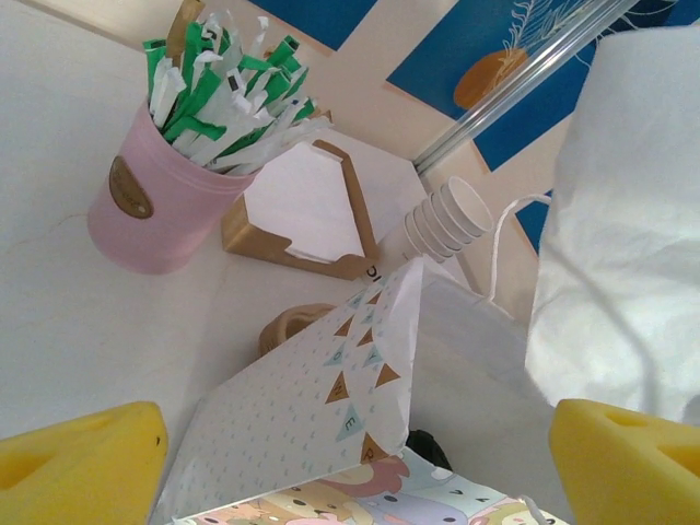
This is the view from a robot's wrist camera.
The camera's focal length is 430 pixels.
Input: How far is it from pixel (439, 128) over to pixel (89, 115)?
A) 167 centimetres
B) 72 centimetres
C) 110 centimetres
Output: B
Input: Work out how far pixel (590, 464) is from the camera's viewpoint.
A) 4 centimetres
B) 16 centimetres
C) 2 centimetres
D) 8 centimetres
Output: D
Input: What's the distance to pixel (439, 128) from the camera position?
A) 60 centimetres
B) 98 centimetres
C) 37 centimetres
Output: B
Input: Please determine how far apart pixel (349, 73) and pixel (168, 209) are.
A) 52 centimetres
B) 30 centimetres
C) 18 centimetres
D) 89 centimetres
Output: A
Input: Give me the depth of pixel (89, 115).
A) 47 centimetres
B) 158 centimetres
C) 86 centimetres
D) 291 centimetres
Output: A
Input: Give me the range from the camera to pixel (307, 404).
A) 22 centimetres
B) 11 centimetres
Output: A
